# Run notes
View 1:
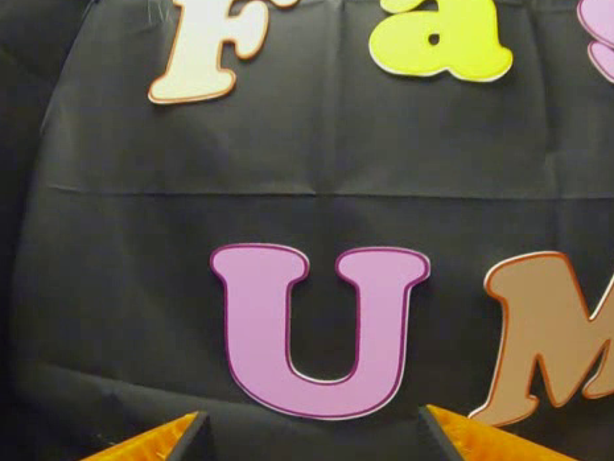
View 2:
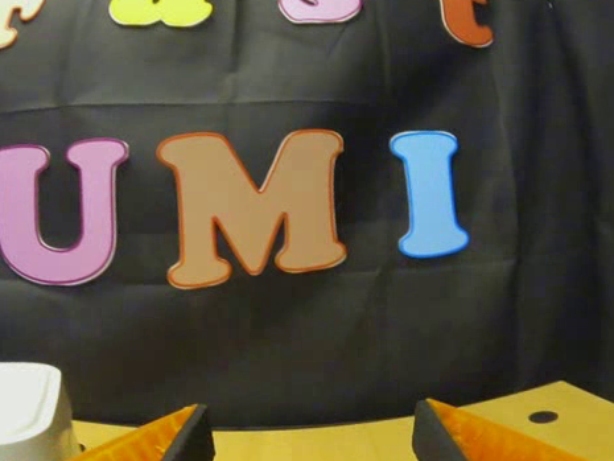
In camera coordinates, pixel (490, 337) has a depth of 0.778 m.
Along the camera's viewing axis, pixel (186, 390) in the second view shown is 0.721 m out.
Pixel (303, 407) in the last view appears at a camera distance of 0.758 m.
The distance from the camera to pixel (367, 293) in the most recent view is 0.770 m.
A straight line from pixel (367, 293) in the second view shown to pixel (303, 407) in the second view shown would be 0.289 m long.
